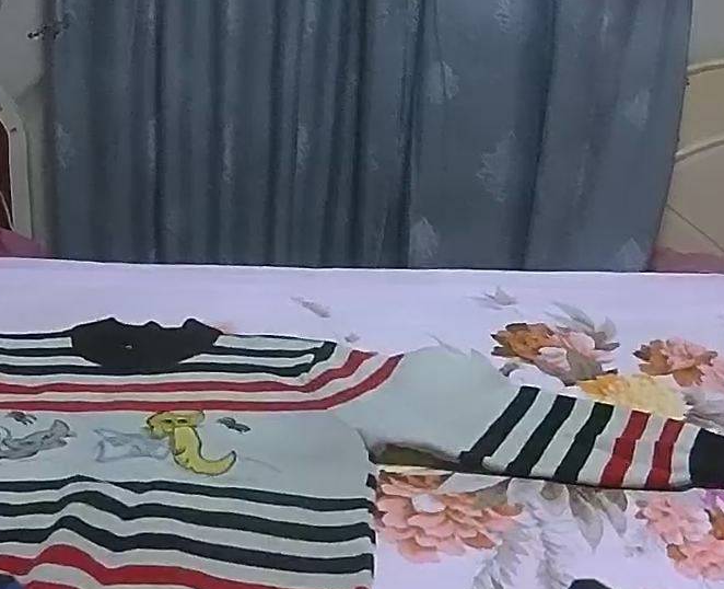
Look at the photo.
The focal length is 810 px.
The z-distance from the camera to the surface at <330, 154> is 2.20 m.
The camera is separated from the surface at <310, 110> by 2.16 m.
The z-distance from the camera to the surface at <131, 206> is 2.22 m.
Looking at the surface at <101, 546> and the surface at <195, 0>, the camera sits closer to the surface at <101, 546>.
